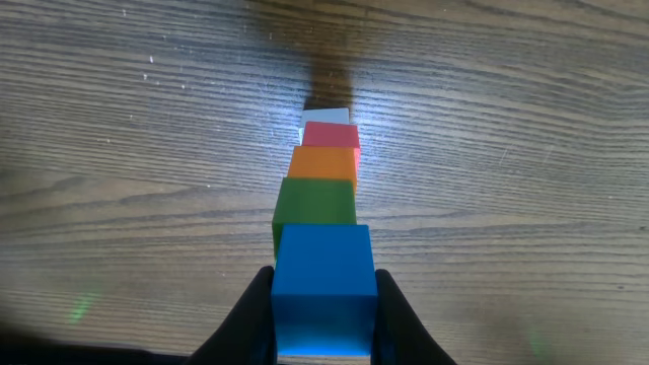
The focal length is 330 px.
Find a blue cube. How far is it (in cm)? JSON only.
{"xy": [322, 294], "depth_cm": 7.6}
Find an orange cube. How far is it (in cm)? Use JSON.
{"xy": [318, 162], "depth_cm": 12.8}
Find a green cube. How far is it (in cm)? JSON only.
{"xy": [314, 199], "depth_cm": 11.0}
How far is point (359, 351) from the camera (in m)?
0.063
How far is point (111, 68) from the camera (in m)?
0.180
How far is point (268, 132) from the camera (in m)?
0.198
